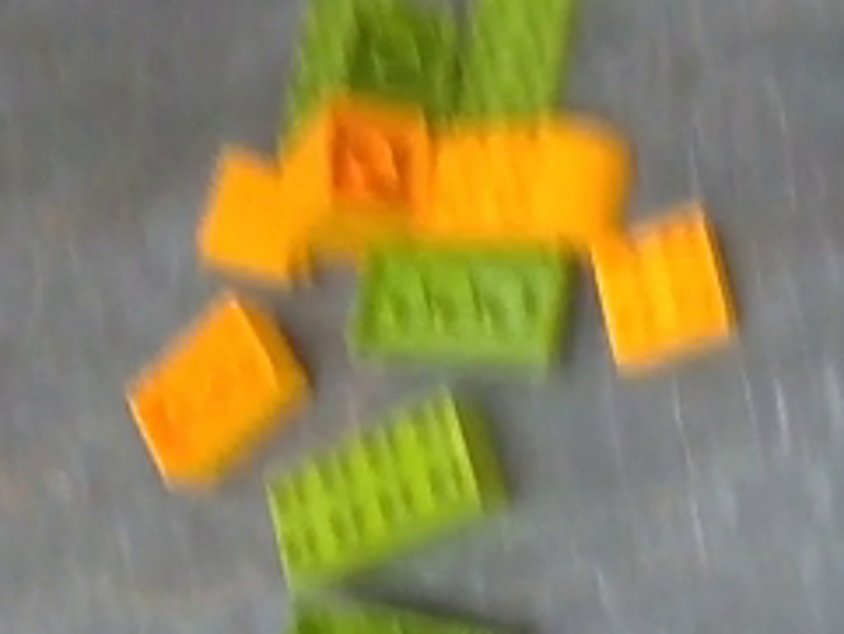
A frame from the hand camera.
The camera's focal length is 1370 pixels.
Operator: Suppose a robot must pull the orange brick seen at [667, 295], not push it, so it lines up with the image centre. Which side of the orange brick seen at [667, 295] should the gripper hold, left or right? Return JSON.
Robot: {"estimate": "left"}
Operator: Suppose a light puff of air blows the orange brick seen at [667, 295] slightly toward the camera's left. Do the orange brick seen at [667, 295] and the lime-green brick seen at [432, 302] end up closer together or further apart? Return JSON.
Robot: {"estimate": "closer together"}
